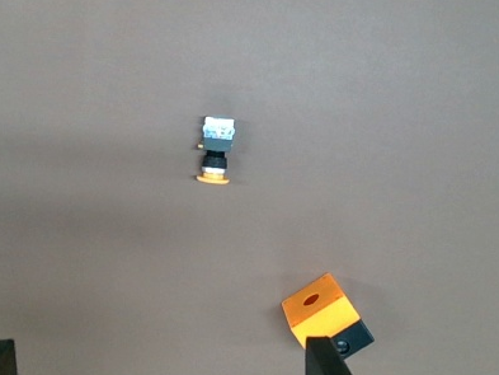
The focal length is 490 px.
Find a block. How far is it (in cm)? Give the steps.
Location: (319, 310)
Opposite edges: (303, 287), (346, 356)
Size in pixels = √((346 - 303)² + (356 - 287)²) = 81 px
True size ≈ 9.2 cm
Depth = focal length × true size / size in pixels = 490 × 9.2 / 81 = 55.7 cm
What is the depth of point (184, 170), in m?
0.60
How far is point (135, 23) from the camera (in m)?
0.58
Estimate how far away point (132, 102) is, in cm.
59.1
